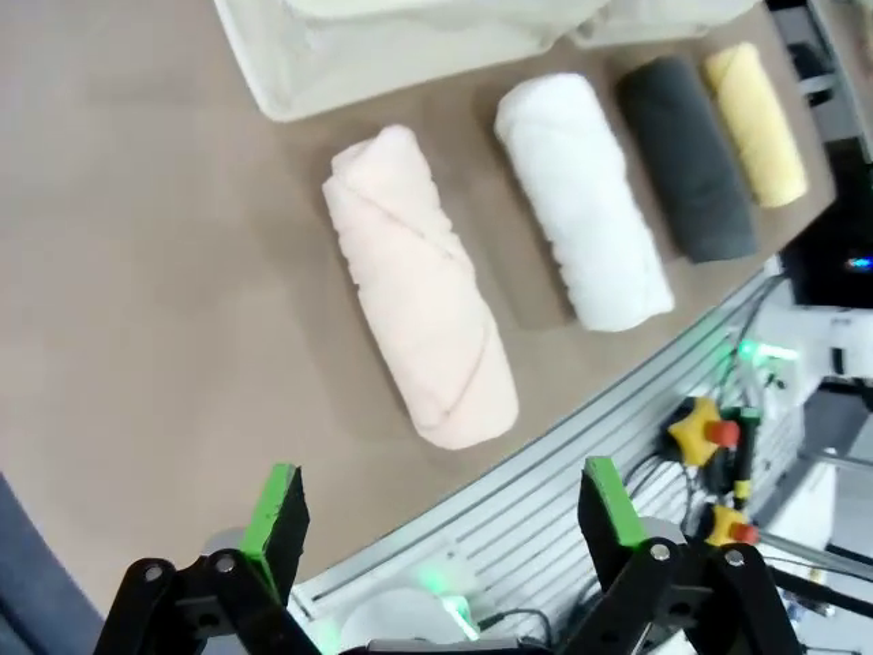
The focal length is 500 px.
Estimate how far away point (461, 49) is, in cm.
33.4
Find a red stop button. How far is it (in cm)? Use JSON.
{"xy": [703, 431], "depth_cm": 63.6}
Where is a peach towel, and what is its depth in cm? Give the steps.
Position in the image: (419, 285)
Opposite edges: (359, 143), (479, 442)
Apparent span = √((479 − 359)² + (442 − 143)²) = 322 px
Real span ≈ 21.0 cm
Distance = focal length × real span / apparent span = 500 × 21.0 / 322 = 32.6 cm
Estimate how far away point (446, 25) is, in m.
0.274
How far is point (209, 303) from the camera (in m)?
0.316
